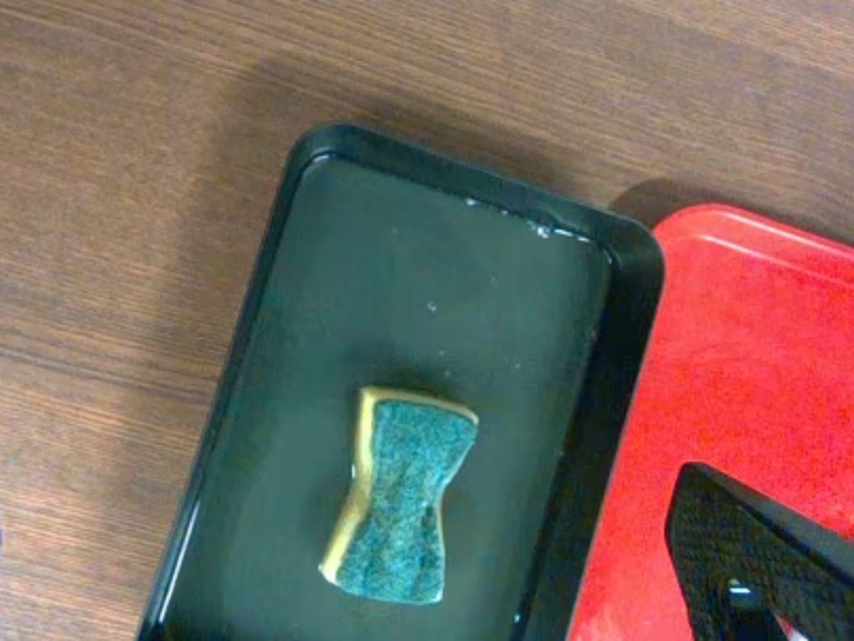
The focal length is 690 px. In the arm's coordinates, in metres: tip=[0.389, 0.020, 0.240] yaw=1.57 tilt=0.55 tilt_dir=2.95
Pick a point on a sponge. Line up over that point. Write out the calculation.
Sponge: at (412, 429)
Where the gripper would land: (279, 372)
Error right in the image ~ 0.061 m
Error up in the image ~ -0.024 m
Image right, in the arm's axes = (cos(yaw), sin(yaw)) = (cos(1.57), sin(1.57)) = (0.001, 1.000)
Image up, in the arm's axes = (-sin(yaw), cos(yaw)) = (-1.000, 0.001)
Move = error right * image right + error up * image up = 0.061 * (0.001, 1.000) + (-0.024) * (-1.000, 0.001) = (0.024, 0.061) m
Goal = tip + move = (0.389, 0.020) + (0.024, 0.061) = (0.413, 0.081) m
Distance to move = sqrt(0.024**2 + 0.061**2) = 0.066 m
Already lined up (within 0.02 m)? 0.066 >= 0.02, so no
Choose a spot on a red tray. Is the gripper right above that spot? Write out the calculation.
Red tray: at (825, 348)
Where the gripper would land: (279, 372)
Error right in the image ~ 0.302 m
Error up in the image ~ 0.012 m
Image right, in the arm's axes = (cos(yaw), sin(yaw)) = (cos(1.57), sin(1.57)) = (0.001, 1.000)
Image up, in the arm's axes = (-sin(yaw), cos(yaw)) = (-1.000, 0.001)
Move = error right * image right + error up * image up = 0.302 * (0.001, 1.000) + 0.012 * (-1.000, 0.001) = (-0.012, 0.302) m
Goal = tip + move = (0.389, 0.020) + (-0.012, 0.302) = (0.377, 0.322) m
Distance to move = sqrt((-0.012)**2 + 0.302**2) = 0.302 m
Lined up (within 0.02 m)? 0.302 >= 0.02, so no
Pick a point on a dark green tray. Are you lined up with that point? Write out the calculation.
Dark green tray: at (450, 283)
Where the gripper would land: (279, 372)
Error right in the image ~ 0.087 m
Error up in the image ~ 0.045 m
Image right, in the arm's axes = (cos(yaw), sin(yaw)) = (cos(1.57), sin(1.57)) = (0.001, 1.000)
Image up, in the arm's axes = (-sin(yaw), cos(yaw)) = (-1.000, 0.001)
Move = error right * image right + error up * image up = 0.087 * (0.001, 1.000) + 0.045 * (-1.000, 0.001) = (-0.045, 0.087) m
Goal = tip + move = (0.389, 0.020) + (-0.045, 0.087) = (0.344, 0.107) m
Distance to move = sqrt((-0.045)**2 + 0.087**2) = 0.098 m
Lined up (within 0.02 m)? 0.098 >= 0.02, so no
